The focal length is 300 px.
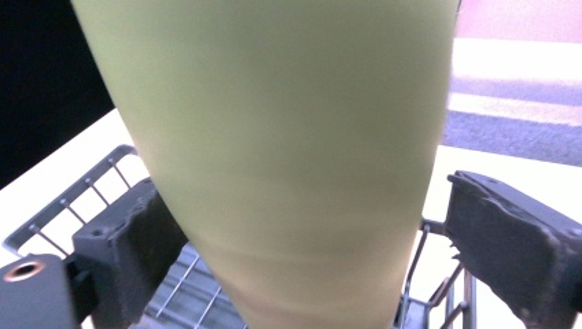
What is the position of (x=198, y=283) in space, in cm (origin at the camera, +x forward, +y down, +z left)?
(24.5, 9.8, 7.6)

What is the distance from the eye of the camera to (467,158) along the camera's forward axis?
0.308m

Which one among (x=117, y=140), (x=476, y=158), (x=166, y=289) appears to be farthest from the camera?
(x=117, y=140)

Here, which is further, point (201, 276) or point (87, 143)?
point (87, 143)

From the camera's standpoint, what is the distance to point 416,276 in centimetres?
22.7

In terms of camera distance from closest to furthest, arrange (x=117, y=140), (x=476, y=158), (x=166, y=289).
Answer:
1. (x=166, y=289)
2. (x=476, y=158)
3. (x=117, y=140)

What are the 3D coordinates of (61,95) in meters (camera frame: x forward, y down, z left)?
(0.842, -0.196, 0.653)

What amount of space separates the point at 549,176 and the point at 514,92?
135.9cm

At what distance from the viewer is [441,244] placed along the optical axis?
243 millimetres

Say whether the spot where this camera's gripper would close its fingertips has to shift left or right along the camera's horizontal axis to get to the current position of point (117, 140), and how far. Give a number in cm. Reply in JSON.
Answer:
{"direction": "left", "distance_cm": 25.3}

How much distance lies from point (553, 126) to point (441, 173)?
4.498 feet

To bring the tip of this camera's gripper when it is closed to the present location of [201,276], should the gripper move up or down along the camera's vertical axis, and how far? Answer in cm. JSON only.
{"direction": "down", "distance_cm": 8.8}

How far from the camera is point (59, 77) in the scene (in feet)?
2.734

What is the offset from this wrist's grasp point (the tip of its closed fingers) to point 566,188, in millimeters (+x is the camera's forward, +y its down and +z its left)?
(154, 15, -239)

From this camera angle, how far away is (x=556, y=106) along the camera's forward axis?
4.392 ft

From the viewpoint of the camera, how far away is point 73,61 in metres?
0.864

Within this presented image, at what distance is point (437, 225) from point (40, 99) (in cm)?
99.9

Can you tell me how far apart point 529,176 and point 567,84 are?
144.7 cm

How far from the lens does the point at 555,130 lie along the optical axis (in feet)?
4.068

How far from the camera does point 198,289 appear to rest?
0.790ft

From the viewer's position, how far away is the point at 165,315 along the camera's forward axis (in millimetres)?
229

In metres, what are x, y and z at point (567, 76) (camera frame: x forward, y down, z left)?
(1.268, -0.377, -1.183)

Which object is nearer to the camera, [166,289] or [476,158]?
[166,289]

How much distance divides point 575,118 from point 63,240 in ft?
5.799

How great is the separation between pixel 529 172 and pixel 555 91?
1437mm

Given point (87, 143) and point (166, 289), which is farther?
point (87, 143)

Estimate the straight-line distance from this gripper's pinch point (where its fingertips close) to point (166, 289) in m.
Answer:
0.197
